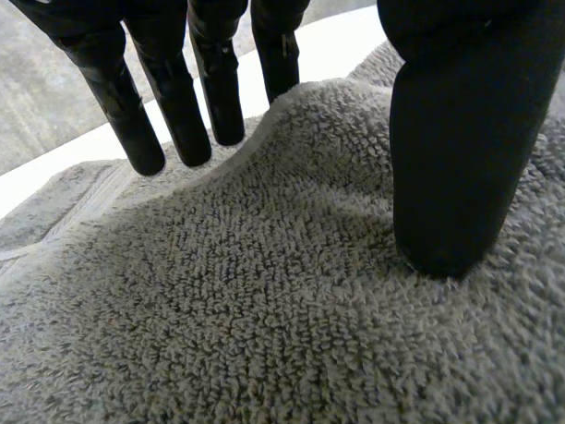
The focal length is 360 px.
In camera coordinates, the spot at pixel 57,165 has a depth of 403 mm.
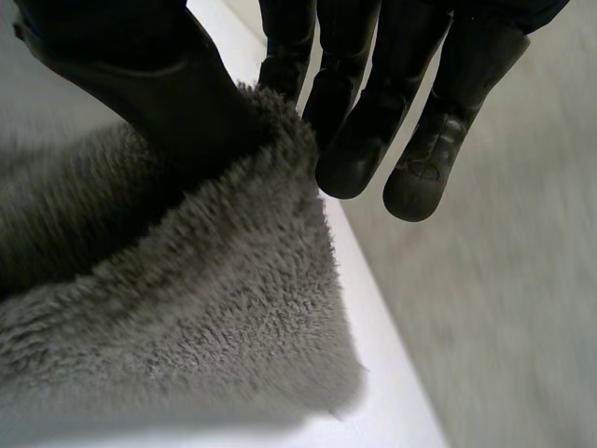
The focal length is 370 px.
In camera coordinates, the spot at pixel 552,390 has a depth of 526 mm.
